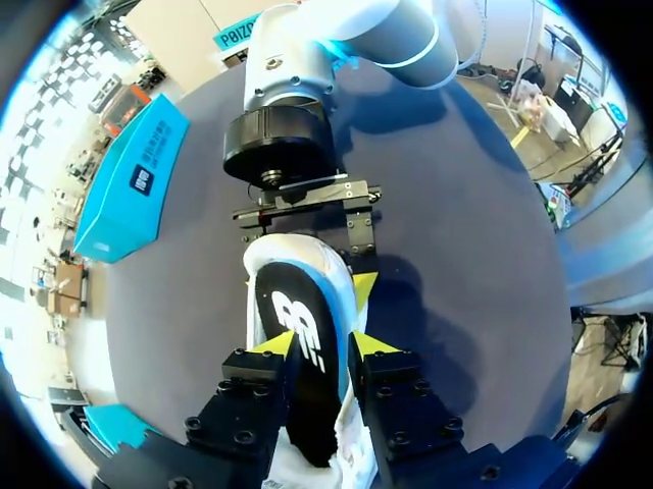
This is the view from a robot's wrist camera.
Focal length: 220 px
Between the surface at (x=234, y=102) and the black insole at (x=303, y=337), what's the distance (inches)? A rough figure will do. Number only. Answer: 21
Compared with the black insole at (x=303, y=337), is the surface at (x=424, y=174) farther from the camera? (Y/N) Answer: Y.
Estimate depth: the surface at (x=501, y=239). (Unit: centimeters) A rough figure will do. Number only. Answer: 19
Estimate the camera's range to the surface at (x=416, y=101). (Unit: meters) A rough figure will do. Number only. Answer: 0.27
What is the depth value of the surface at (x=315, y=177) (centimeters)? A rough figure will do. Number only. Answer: 16
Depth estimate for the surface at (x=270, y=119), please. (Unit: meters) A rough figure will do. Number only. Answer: 0.10
